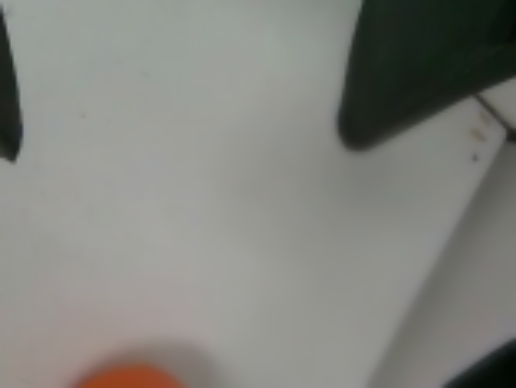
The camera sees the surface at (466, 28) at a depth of 95 mm.
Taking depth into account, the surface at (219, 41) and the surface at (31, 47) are 151 mm apart.
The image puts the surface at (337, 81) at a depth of 589 mm.
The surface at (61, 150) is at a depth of 447 mm.
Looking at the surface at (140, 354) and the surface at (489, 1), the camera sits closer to the surface at (489, 1).
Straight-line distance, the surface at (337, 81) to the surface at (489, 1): 506 mm.
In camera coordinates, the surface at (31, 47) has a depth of 415 mm.
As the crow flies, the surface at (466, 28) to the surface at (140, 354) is 491 mm.
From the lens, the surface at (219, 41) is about 503 mm away.
